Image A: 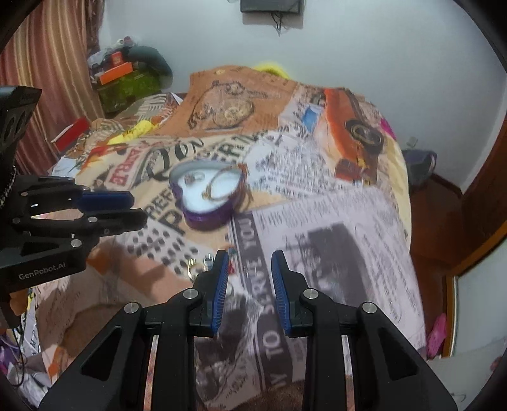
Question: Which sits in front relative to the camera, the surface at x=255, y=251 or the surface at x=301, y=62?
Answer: surface at x=255, y=251

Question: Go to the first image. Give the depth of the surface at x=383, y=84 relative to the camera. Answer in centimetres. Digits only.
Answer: 88.6

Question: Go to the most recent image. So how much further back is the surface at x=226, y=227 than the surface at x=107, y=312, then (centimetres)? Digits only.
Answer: 10.1

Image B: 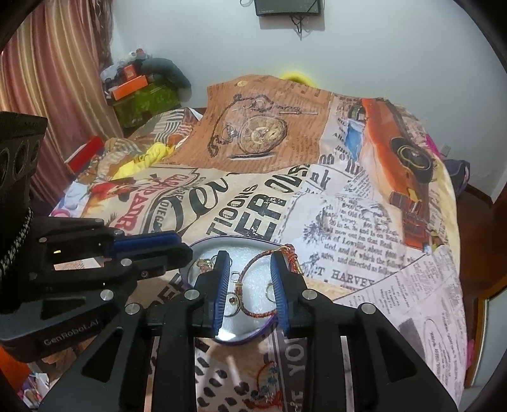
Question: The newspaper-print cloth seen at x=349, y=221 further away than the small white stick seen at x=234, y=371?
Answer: Yes

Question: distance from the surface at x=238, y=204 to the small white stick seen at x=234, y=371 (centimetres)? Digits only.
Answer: 18.3

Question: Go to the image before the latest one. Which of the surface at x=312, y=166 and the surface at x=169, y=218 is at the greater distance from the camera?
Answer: surface at x=312, y=166

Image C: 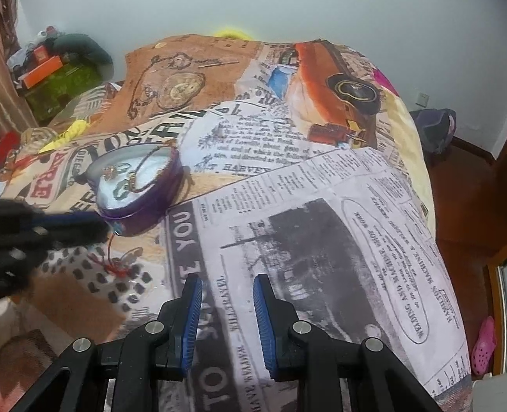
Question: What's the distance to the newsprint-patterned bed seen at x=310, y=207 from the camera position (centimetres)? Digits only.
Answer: 20.0

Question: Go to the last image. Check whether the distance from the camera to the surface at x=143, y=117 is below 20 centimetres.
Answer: No

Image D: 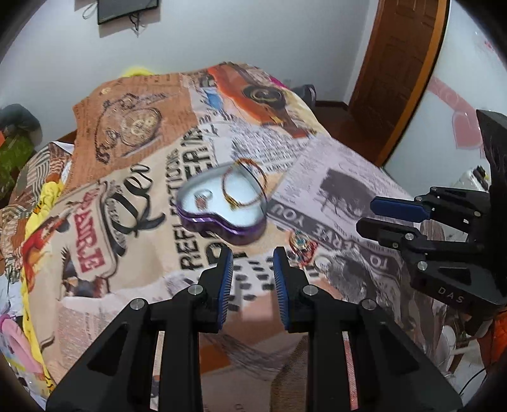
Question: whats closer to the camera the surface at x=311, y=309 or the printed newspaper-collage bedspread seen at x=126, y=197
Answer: surface at x=311, y=309

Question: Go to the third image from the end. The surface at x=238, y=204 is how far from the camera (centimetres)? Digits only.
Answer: 23.8

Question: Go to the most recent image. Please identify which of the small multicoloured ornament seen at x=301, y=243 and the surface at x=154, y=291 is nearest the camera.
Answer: surface at x=154, y=291

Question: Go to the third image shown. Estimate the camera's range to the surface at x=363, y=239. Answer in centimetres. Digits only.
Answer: 17.2

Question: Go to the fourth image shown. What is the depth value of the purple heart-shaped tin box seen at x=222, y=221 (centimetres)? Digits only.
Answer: 18.7

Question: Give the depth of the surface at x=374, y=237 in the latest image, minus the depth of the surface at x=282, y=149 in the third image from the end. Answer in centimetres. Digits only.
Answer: -28.2

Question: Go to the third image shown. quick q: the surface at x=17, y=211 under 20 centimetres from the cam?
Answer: Yes

